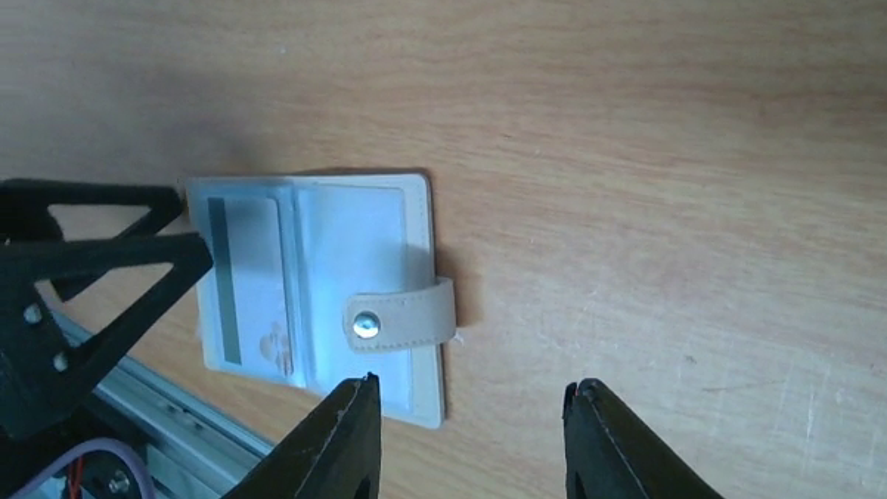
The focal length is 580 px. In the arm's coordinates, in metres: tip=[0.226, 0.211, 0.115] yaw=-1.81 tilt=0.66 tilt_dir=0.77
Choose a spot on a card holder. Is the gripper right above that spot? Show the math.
Card holder: pixel (322, 291)
Going straight down, the gripper lands at: (655, 278)
Gap right in the picture ≈ -0.142 m
Gap up in the picture ≈ -0.025 m
Picture right, in the arm's axes = (cos(yaw), sin(yaw)) = (cos(-1.81), sin(-1.81)) = (-0.237, -0.972)
Picture up, in the arm's axes = (-sin(yaw), cos(yaw)) = (0.972, -0.237)
Move = gap right * picture right + gap up * picture up = -0.142 * (-0.237, -0.972) + (-0.025) * (0.972, -0.237) = (0.009, 0.144) m
Goal = tip + move = (0.226, 0.211) + (0.009, 0.144) = (0.235, 0.355) m
Length of the move = sqrt(0.009^2 + 0.144^2) = 0.144 m
Lined up (within 0.02 m)? 0.144 >= 0.02, so no
